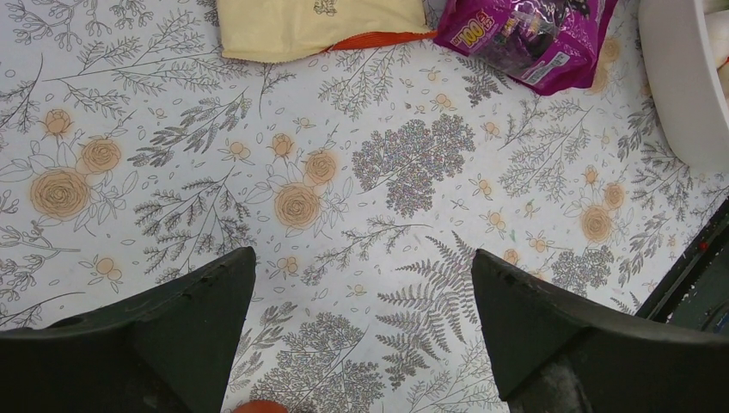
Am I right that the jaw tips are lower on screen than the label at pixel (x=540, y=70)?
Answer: Yes.
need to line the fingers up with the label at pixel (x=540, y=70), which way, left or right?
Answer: The answer is right.
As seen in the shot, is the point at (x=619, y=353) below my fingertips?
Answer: Yes.
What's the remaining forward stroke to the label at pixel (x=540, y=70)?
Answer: Looks like 25.4 centimeters.
